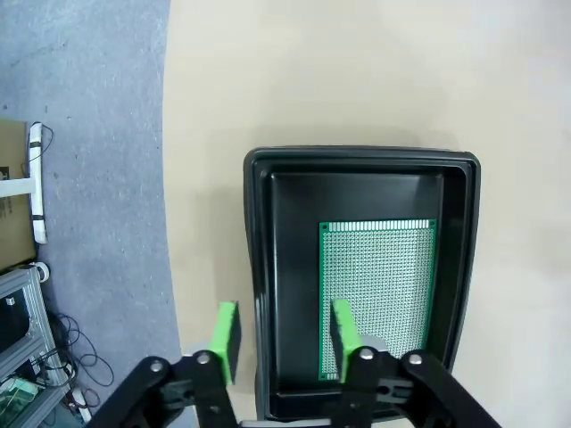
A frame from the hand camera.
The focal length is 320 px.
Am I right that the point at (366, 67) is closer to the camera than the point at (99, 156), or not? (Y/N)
Y

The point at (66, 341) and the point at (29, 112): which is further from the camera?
the point at (66, 341)

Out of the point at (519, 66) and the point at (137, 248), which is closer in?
the point at (519, 66)

